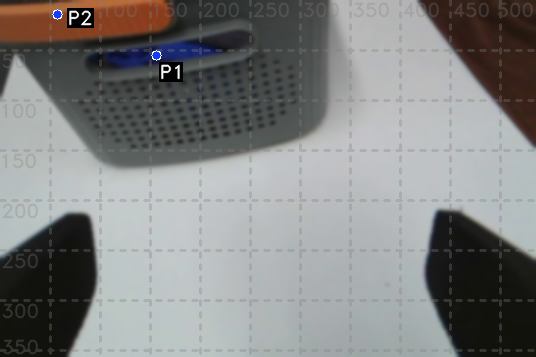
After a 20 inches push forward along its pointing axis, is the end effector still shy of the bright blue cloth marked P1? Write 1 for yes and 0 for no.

0

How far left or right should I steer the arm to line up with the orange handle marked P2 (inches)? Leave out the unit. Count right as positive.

-4.7

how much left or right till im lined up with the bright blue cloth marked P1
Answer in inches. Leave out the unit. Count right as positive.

-3.1

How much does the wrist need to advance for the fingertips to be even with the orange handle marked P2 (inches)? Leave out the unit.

7.7

